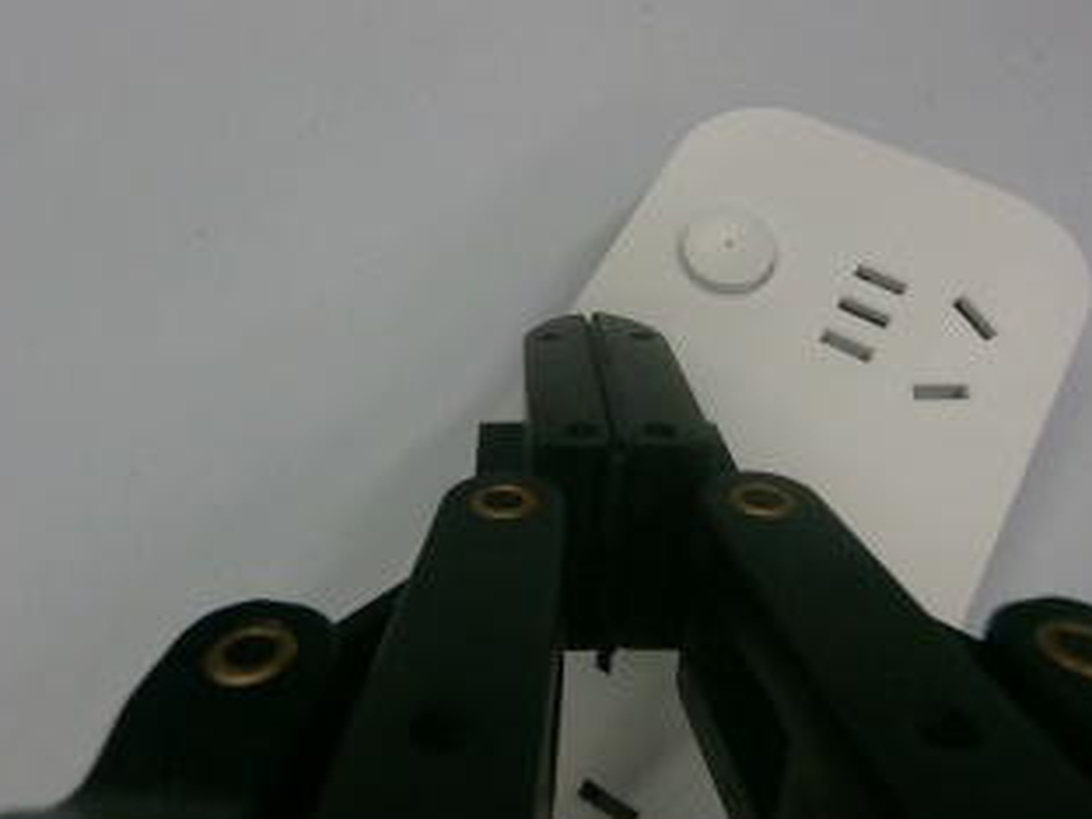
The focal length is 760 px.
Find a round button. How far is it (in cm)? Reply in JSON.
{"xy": [729, 246], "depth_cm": 12.3}
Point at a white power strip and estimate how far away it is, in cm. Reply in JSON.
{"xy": [862, 292], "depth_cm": 11.9}
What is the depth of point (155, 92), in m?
0.193
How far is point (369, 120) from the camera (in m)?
0.183
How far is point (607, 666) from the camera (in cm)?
9.2
